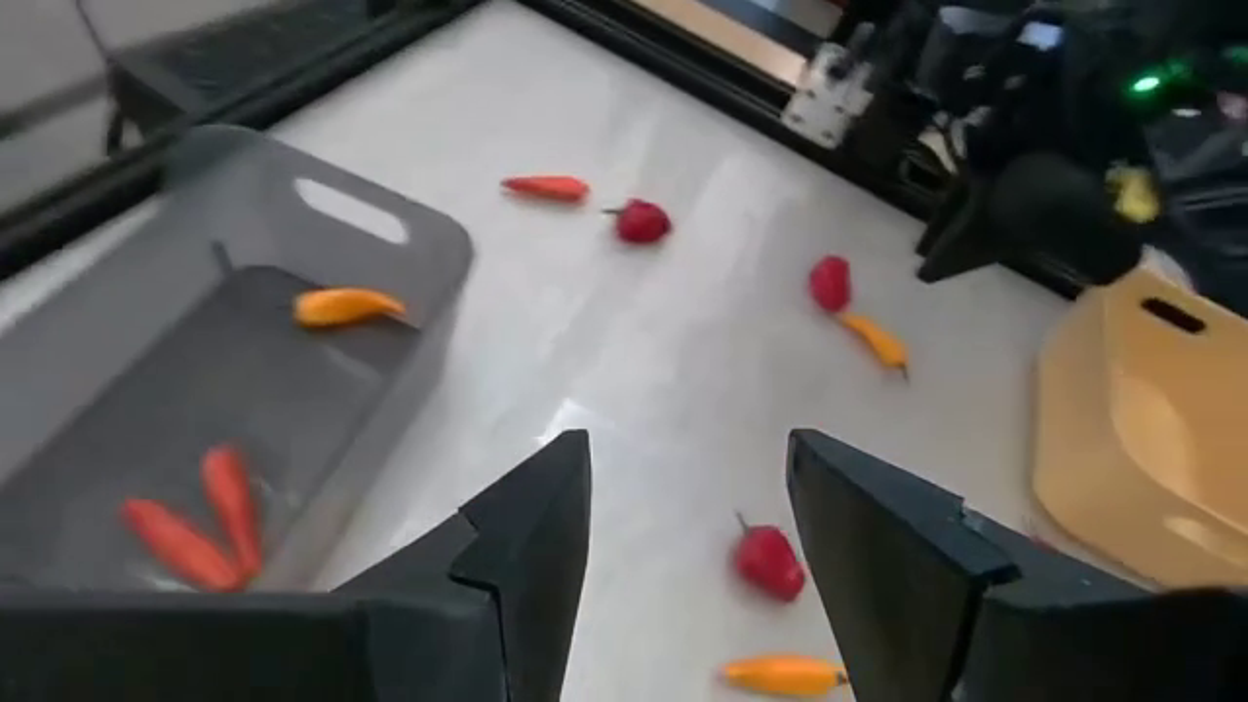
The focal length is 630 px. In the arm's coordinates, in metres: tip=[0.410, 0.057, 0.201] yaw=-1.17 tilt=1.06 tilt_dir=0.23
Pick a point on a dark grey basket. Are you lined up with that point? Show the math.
Dark grey basket: pixel (256, 371)
Where the gripper would land if lowered straight down: (508, 698)
Offset right in the picture: about -0.141 m
Offset up in the picture: about 0.132 m
Picture right, in the arm's axes = (cos(yaw), sin(yaw)) = (cos(-1.17), sin(-1.17)) = (0.390, -0.921)
Picture up, in the arm's axes = (-sin(yaw), cos(yaw)) = (0.921, 0.390)
Move = offset right * picture right + offset up * picture up = -0.141 * (0.390, -0.921) + 0.132 * (0.921, 0.390) = (0.067, 0.181) m
Goal = tip + move = (0.410, 0.057) + (0.067, 0.181) = (0.477, 0.238) m
Distance to move = sqrt(0.067^2 + 0.181^2) = 0.193 m
Lined up (within 0.02 m)? 0.193 >= 0.02, so no
